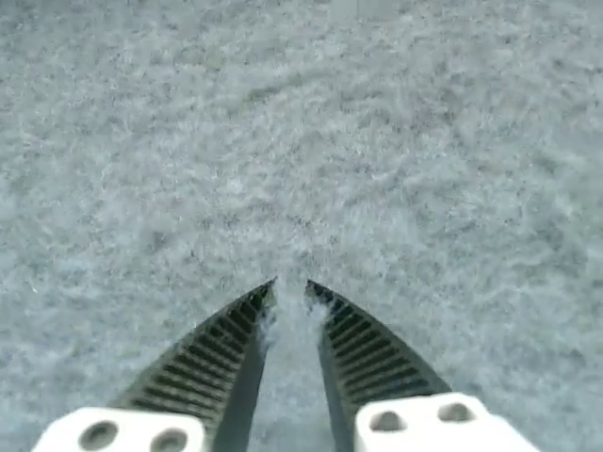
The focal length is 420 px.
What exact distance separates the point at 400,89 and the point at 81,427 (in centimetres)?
18.1

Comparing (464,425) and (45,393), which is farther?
(45,393)

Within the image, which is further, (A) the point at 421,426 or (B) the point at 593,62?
(B) the point at 593,62

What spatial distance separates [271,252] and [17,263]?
103mm

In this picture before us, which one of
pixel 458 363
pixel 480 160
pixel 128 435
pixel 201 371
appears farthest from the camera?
pixel 480 160

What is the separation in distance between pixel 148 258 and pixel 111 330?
3.0 cm

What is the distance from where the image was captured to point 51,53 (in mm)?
214

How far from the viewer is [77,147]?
192 millimetres

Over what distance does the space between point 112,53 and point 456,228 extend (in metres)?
0.183

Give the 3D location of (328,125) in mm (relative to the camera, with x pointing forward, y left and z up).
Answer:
(193, -12, 44)

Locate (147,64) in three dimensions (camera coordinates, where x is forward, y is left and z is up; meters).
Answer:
(0.209, 0.075, 0.078)

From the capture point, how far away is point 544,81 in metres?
0.199

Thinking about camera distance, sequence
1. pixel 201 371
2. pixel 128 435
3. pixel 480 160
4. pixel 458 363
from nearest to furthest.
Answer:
pixel 128 435 → pixel 201 371 → pixel 458 363 → pixel 480 160

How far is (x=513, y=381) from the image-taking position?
151 millimetres

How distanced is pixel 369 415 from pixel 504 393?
0.317ft

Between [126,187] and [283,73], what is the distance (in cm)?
9.0

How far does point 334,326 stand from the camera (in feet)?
0.363

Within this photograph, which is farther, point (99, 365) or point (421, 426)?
point (99, 365)

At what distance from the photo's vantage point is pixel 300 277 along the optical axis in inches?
6.60

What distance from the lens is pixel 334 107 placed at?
7.75 inches

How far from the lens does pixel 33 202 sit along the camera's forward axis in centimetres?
18.3

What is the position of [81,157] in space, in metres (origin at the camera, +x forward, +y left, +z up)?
(0.190, 0.098, 0.029)

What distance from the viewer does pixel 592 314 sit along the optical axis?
0.520ft
